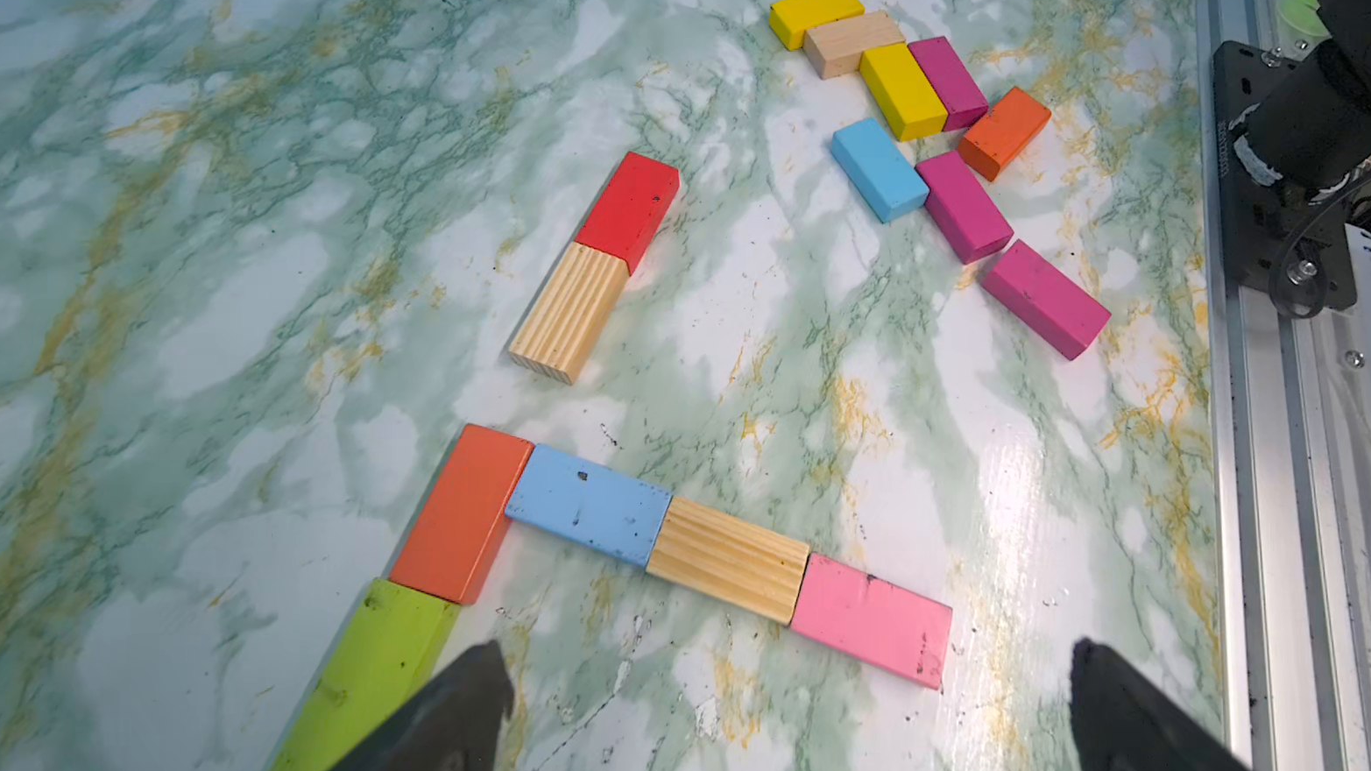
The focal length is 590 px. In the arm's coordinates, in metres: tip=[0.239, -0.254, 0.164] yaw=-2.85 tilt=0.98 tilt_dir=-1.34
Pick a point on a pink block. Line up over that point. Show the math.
Pink block: at (873, 618)
Where the gripper would land: (741, 685)
Gap right in the picture ≈ 0.050 m
Gap up in the picture ≈ 0.020 m
Picture right, in the arm's axes = (cos(yaw), sin(yaw)) = (cos(-2.85), sin(-2.85)) = (-0.958, -0.287)
Picture up, in the arm's axes = (-sin(yaw), cos(yaw)) = (0.287, -0.958)
Move = gap right × picture right + gap up × picture up = 0.050 × (-0.958, -0.287) + 0.020 × (0.287, -0.958) = (-0.042, -0.034) m
New position = tip + move = (0.239, -0.254) + (-0.042, -0.034) = (0.197, -0.288) m
Length of the move = √((-0.042)² + (-0.034)²) = 0.054 m
Lined up before moving (within 0.02 m)? 0.054 ≥ 0.02, so no
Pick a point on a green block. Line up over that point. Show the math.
Green block: at (363, 683)
Where the gripper would land: (741, 685)
Gap right in the picture ≈ -0.130 m
Gap up in the picture ≈ 0.000 m
Picture right, in the arm's axes = (cos(yaw), sin(yaw)) = (cos(-2.85), sin(-2.85)) = (-0.958, -0.287)
Picture up, in the arm's axes = (-sin(yaw), cos(yaw)) = (0.287, -0.958)
Move = gap right × picture right + gap up × picture up = -0.130 × (-0.958, -0.287) + 0.000 × (0.287, -0.958) = (0.125, 0.037) m
New position = tip + move = (0.239, -0.254) + (0.125, 0.037) = (0.364, -0.217) m
Length of the move = √(0.125² + 0.037²) = 0.130 m
Lined up before moving (within 0.02 m)? 0.130 ≥ 0.02, so no
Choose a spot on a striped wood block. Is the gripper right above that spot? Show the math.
Striped wood block: at (728, 560)
Where the gripper would land: (741, 685)
Gap right in the picture ≈ -0.007 m
Gap up in the picture ≈ 0.041 m
Picture right, in the arm's axes = (cos(yaw), sin(yaw)) = (cos(-2.85), sin(-2.85)) = (-0.958, -0.287)
Picture up, in the arm's axes = (-sin(yaw), cos(yaw)) = (0.287, -0.958)
Move = gap right × picture right + gap up × picture up = -0.007 × (-0.958, -0.287) + 0.041 × (0.287, -0.958) = (0.018, -0.037) m
New position = tip + move = (0.239, -0.254) + (0.018, -0.037) = (0.257, -0.291) m
Length of the move = √(0.018² + (-0.037)²) = 0.041 m
Lined up (within 0.02 m)? 0.041 ≥ 0.02, so no
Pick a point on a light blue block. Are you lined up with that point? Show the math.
Light blue block: at (591, 516)
Where the gripper would land: (741, 685)
Gap right in the picture ≈ -0.062 m
Gap up in the picture ≈ 0.055 m
Picture right, in the arm's axes = (cos(yaw), sin(yaw)) = (cos(-2.85), sin(-2.85)) = (-0.958, -0.287)
Picture up, in the arm's axes = (-sin(yaw), cos(yaw)) = (0.287, -0.958)
Move = gap right × picture right + gap up × picture up = -0.062 × (-0.958, -0.287) + 0.055 × (0.287, -0.958) = (0.075, -0.035) m
New position = tip + move = (0.239, -0.254) + (0.075, -0.035) = (0.314, -0.289) m
Length of the move = √(0.075² + (-0.035)²) = 0.083 m
Lined up (within 0.02 m)? 0.083 ≥ 0.02, so no
